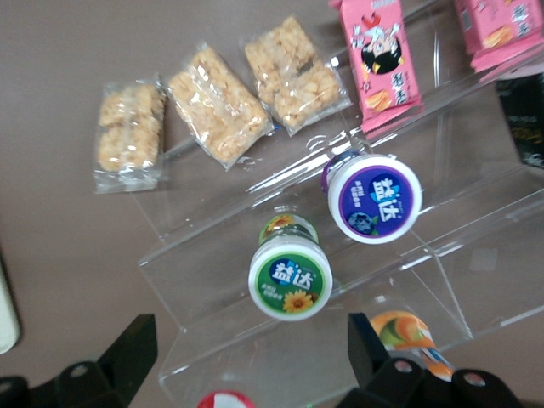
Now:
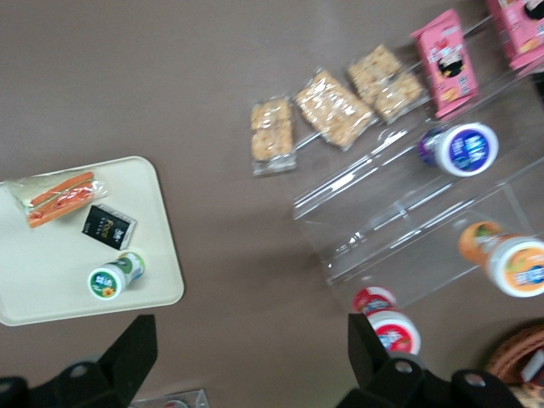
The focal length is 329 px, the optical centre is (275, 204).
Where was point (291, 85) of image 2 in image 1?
[165, 65]
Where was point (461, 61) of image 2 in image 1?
[397, 51]
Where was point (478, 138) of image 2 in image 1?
[389, 185]
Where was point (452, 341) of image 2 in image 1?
out of view
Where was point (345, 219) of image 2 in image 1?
[237, 260]
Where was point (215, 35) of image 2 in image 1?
out of view
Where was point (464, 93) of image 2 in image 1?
[400, 101]
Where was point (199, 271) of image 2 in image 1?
[41, 311]
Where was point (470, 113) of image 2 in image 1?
[415, 129]
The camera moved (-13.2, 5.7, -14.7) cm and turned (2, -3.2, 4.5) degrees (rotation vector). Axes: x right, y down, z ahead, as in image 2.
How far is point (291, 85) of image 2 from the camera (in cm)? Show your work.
Match in image 1: (165, 65)
Lens distortion: small
With the camera's turn undone = (165, 65) rotated by (-2, 3.2, -4.5) degrees = (177, 89)
Shift in x = 177 - 291 = -114 px
Pixels from centre = 177 - 275 = -98 px
Depth = (focal length × move right - pixels from centre × move ahead) / shift = (329 × (-13.2) - (-98) × (-14.7)) / (-114) = (-4342.8 - 1440.6) / (-114) = -5783.4 / (-114) = 50.7 cm
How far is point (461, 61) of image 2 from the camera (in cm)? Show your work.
Match in image 1: (397, 51)
Lens distortion: small
With the camera's turn undone = (397, 51) rotated by (-2, 3.2, -4.5) degrees = (404, 52)
Shift in x = 404 - 461 = -57 px
Pixels from centre = 404 - 275 = 129 px
Depth = (focal length × move right - pixels from centre × move ahead) / shift = (329 × (-13.2) - 129 × (-14.7)) / (-57) = (-4342.8 - (-1896.3)) / (-57) = -2446.5 / (-57) = 42.9 cm
